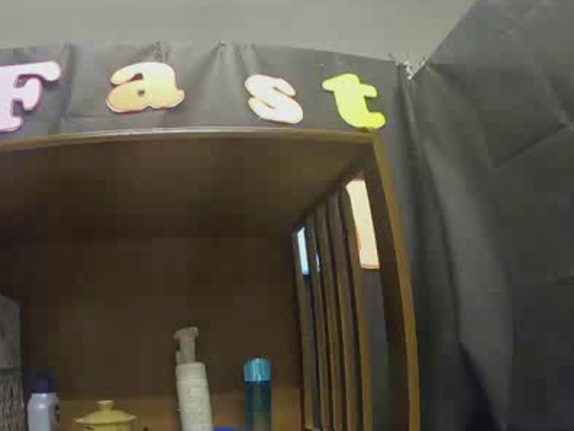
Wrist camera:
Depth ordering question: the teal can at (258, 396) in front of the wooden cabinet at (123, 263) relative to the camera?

Yes.

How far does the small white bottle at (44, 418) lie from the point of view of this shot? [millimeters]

457

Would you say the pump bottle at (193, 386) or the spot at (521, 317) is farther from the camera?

spot at (521, 317)

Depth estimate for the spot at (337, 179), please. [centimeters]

56.8

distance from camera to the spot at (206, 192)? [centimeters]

56.8

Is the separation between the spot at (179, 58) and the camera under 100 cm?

No.

